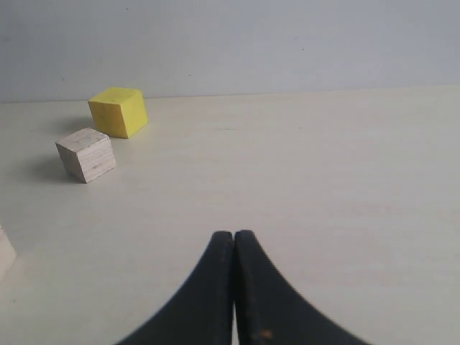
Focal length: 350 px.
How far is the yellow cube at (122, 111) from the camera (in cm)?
55.9
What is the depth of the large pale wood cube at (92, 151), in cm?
48.0
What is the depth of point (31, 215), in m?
0.43
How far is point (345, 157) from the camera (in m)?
0.49
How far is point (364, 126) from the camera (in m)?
0.55
